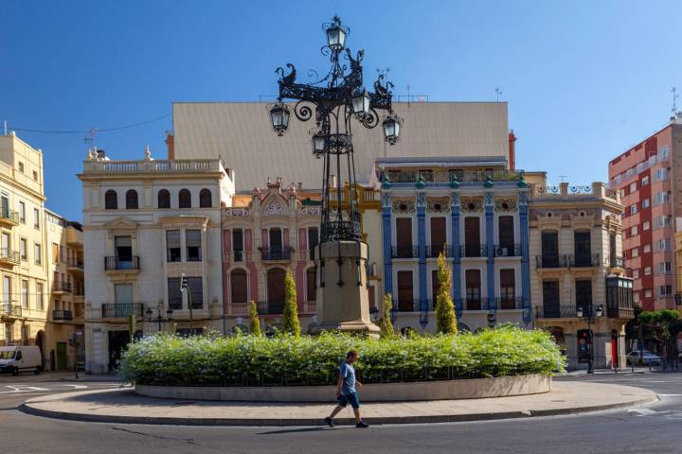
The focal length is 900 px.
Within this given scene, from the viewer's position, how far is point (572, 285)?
2210 inches

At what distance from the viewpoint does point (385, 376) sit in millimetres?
20547

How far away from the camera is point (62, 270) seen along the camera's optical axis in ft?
225

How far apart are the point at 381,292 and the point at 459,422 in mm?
38048

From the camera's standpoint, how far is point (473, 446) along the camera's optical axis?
1408cm

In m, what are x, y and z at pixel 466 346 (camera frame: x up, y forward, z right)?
(-2.83, 21.19, 2.96)

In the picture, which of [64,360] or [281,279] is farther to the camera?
[64,360]

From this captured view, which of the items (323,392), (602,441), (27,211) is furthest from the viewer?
(27,211)

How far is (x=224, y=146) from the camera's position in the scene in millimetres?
64125

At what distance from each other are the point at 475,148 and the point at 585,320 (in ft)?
53.5

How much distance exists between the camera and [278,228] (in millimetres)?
55906

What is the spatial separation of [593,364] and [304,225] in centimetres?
1958

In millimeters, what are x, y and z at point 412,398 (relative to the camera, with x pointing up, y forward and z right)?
(-3954, 20656, 1645)

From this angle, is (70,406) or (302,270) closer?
(70,406)

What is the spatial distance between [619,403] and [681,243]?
61.6 m

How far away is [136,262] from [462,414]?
39.7 m

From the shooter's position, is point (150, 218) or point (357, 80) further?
point (150, 218)

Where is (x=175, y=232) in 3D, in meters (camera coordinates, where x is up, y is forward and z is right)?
(-0.32, 54.81, -10.09)

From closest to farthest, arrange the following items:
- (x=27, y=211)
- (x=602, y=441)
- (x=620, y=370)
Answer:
(x=602, y=441), (x=620, y=370), (x=27, y=211)

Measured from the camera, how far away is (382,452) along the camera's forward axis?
13.6 m

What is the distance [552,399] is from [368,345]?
185 inches

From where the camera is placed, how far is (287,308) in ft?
117

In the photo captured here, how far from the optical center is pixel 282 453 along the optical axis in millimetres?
13602
